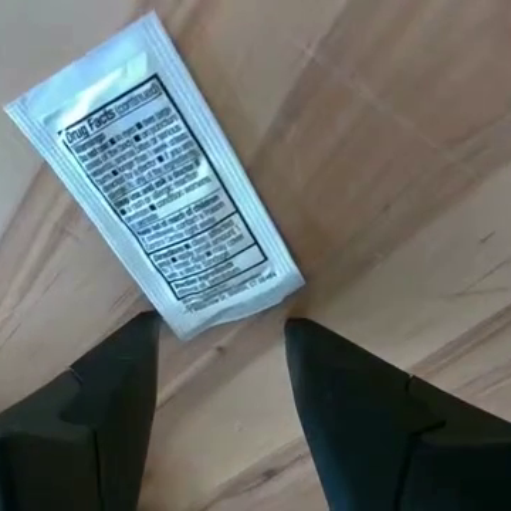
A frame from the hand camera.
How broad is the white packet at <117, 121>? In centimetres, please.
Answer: 2.9 cm
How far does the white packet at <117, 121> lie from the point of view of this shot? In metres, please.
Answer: 0.076 m
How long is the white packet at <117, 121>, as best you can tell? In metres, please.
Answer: 0.060 m
